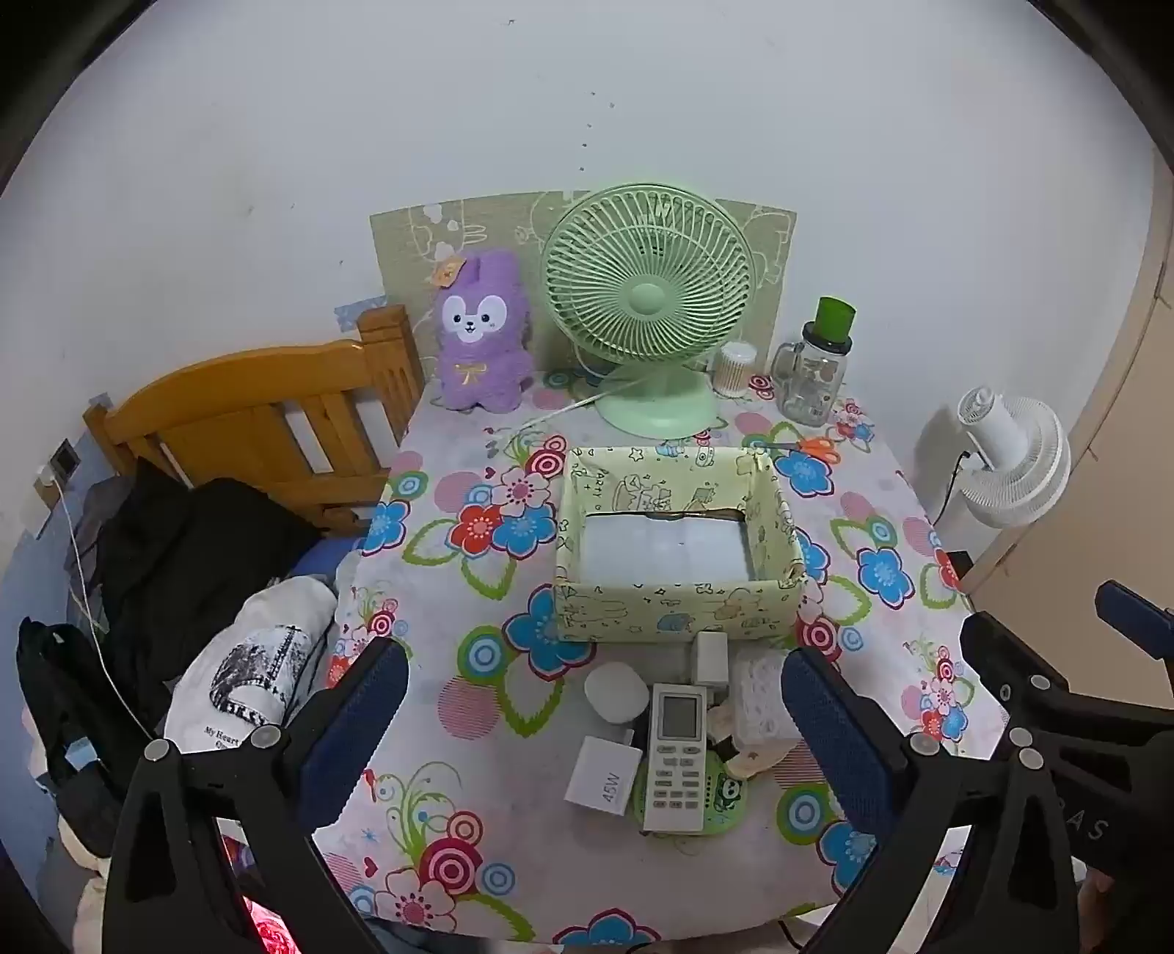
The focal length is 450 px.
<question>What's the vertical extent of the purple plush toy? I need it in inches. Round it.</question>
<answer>7</answer>
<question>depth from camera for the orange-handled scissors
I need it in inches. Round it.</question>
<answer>22</answer>
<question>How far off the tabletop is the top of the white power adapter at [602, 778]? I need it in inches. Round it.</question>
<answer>1</answer>
